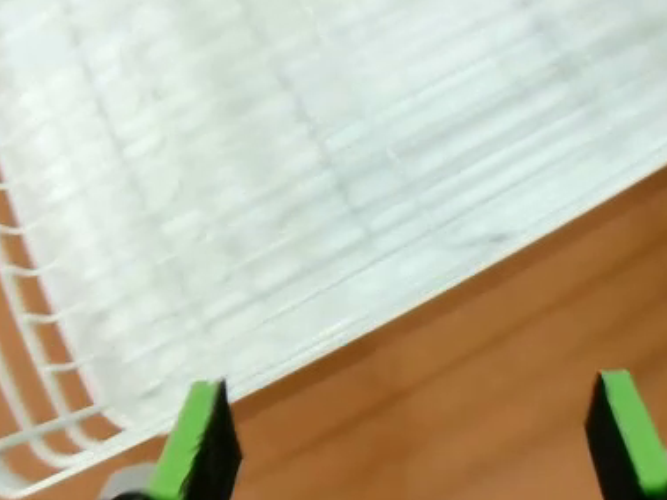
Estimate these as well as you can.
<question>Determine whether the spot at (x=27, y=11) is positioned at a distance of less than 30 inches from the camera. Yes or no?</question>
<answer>Yes.</answer>
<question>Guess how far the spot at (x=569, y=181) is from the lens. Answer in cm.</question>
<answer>It's about 31.9 centimeters away.</answer>
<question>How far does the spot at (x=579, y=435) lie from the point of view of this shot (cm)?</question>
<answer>Around 31.0 centimeters.</answer>
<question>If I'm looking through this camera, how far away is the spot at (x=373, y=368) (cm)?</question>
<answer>Roughly 32.1 centimeters from the viewpoint.</answer>
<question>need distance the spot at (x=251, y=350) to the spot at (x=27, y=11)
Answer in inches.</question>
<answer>Somewhere around 9.8 inches.</answer>
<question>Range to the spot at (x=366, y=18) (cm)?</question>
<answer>Roughly 33.6 centimeters from the viewpoint.</answer>
